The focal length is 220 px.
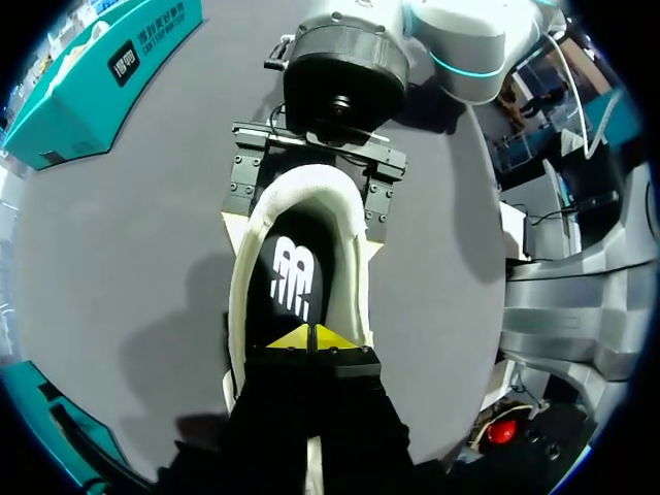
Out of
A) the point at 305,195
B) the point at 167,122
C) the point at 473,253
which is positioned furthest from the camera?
the point at 473,253

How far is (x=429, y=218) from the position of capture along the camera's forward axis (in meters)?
0.24

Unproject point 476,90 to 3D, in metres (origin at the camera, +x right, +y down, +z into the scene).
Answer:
(0.186, -0.186, 0.159)

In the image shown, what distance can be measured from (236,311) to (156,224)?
152 mm

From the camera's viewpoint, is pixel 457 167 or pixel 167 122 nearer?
pixel 167 122

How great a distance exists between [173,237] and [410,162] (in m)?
0.28

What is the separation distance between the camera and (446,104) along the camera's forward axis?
29.5 cm

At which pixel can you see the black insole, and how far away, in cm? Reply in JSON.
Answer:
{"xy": [293, 278], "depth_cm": 15.5}

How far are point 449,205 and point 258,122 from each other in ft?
0.85

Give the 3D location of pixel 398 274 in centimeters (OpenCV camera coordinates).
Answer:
(8.2, 3.1, 22.2)

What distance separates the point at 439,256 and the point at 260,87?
311 mm

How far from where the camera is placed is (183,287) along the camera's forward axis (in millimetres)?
173

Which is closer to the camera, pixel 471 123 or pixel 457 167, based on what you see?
pixel 457 167

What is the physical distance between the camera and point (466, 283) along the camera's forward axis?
24.4 cm

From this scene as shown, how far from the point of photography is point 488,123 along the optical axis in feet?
4.87

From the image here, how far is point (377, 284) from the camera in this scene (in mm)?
215

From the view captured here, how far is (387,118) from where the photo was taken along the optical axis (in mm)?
109

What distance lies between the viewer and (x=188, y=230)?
18.1 cm
